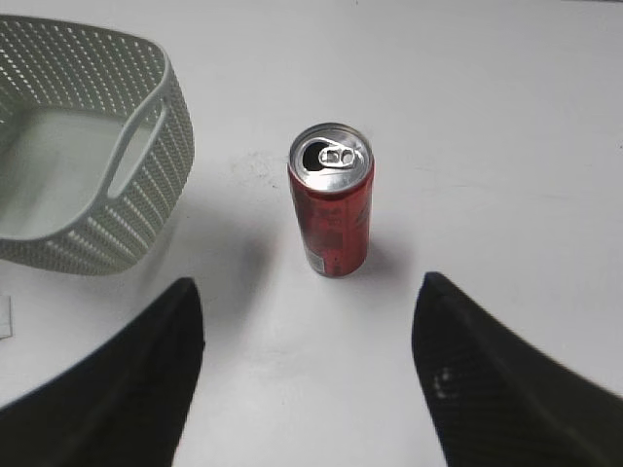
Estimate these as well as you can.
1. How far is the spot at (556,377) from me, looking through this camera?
It's about 7.7 cm away.
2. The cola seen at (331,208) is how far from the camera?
29.9 cm.
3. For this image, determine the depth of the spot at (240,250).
Looks like 42.0 cm.
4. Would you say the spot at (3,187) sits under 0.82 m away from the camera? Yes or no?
yes
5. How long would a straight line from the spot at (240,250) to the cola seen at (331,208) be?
That's roughly 14.7 cm.
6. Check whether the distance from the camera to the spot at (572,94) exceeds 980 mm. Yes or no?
no
